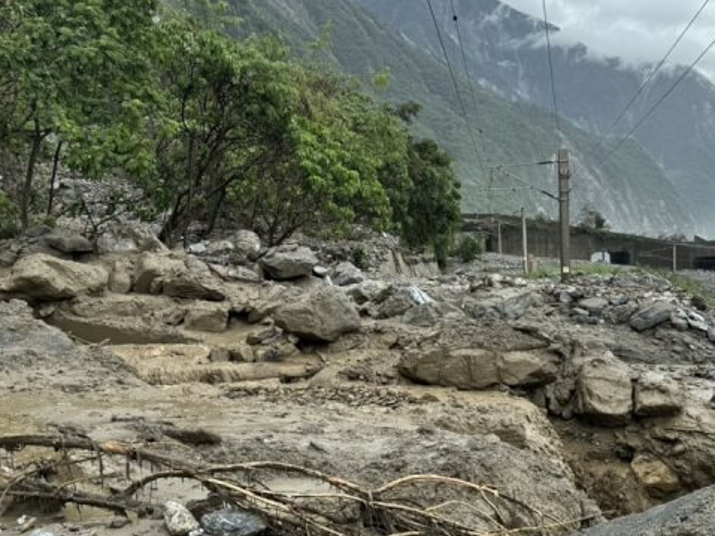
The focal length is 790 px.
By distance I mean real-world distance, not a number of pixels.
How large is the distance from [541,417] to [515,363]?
0.68 m

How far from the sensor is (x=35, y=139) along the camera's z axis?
565 inches

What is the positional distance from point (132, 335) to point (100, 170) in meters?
4.11

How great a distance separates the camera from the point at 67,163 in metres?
13.7

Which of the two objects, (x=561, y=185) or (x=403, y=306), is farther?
(x=561, y=185)

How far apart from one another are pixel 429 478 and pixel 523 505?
77 centimetres

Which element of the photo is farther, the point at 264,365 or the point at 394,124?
the point at 394,124

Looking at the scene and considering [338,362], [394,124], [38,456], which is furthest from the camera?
[394,124]

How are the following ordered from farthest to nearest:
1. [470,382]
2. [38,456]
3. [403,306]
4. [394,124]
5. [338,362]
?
[394,124], [403,306], [338,362], [470,382], [38,456]

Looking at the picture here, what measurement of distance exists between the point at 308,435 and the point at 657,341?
374 inches

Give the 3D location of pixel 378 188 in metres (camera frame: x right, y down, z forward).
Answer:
(0.51, -1.82, 18.52)

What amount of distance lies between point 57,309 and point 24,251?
280cm

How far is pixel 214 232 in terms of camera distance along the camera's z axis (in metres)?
20.1

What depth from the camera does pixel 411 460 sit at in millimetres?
4729

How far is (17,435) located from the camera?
4.30 meters

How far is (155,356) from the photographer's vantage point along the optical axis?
905 cm

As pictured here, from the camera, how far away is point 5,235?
15496 mm

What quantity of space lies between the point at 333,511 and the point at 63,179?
20.3m

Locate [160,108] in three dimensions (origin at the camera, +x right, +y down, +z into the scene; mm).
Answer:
(-3363, -2737, 14381)

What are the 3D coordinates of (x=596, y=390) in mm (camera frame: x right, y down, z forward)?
(2046, 1046, 6541)

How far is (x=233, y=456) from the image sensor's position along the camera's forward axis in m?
4.91

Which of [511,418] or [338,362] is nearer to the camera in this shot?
[511,418]

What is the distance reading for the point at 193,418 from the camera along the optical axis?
248 inches
